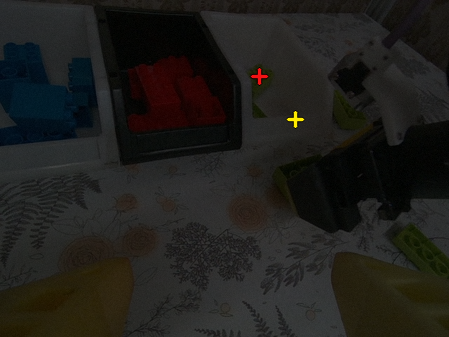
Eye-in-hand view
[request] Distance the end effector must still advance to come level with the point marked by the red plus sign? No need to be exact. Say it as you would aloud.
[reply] Thirty-three centimetres
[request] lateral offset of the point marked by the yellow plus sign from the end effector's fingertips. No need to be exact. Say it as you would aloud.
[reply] Seven centimetres right
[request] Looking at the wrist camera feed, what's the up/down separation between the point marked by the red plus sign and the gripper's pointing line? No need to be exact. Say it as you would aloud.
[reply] Two centimetres up
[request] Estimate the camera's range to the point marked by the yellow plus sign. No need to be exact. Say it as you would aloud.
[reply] Thirty-one centimetres
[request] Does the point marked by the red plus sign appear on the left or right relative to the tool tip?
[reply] Right
